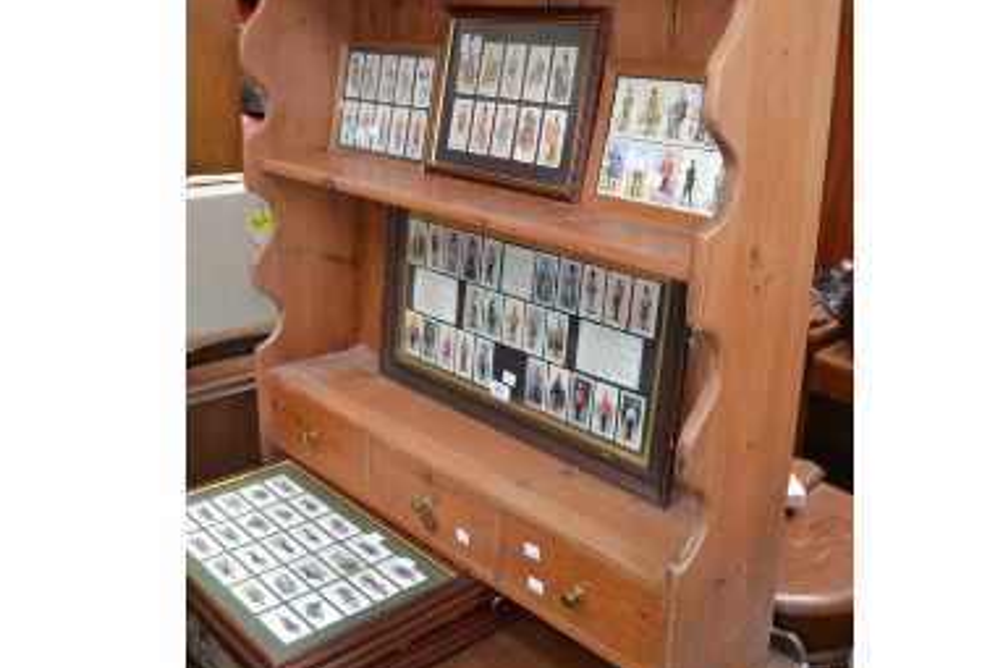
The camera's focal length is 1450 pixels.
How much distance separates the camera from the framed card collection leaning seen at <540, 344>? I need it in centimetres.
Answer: The depth is 187.8 centimetres.
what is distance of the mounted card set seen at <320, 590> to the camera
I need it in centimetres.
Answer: Estimated at 183.9 centimetres.
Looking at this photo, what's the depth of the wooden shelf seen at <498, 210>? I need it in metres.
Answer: It's roughly 1.717 metres from the lens.
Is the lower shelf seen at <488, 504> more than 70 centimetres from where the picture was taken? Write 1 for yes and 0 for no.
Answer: 1
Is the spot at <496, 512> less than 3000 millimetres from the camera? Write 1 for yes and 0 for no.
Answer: 1
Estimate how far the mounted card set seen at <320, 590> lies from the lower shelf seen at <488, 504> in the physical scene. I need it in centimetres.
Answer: I'd say 25.2 centimetres.
